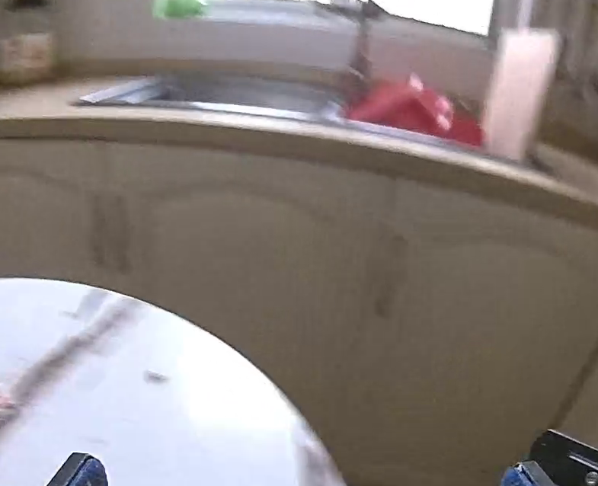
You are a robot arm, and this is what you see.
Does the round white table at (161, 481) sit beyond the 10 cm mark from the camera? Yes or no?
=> Yes.
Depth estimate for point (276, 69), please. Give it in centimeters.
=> Around 119.5 cm.
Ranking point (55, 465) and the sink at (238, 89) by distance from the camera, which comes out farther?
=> The sink at (238, 89).
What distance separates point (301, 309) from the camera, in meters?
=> Around 0.814 m.
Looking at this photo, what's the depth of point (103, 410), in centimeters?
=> Around 30.2 cm.
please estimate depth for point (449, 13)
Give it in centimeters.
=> Around 114.3 cm.
